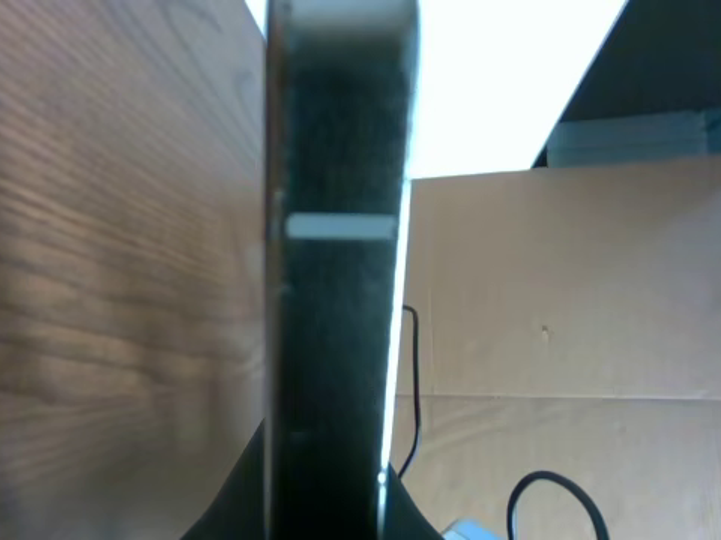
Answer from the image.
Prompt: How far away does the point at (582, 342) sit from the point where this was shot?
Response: 34.3 in

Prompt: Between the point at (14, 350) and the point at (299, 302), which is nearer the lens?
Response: the point at (299, 302)

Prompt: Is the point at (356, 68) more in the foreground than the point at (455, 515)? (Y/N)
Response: Y

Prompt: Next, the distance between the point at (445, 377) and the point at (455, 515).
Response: 9.5 in

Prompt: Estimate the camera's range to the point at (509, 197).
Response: 36.2 in

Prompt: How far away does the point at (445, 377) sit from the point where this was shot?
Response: 35.4 in

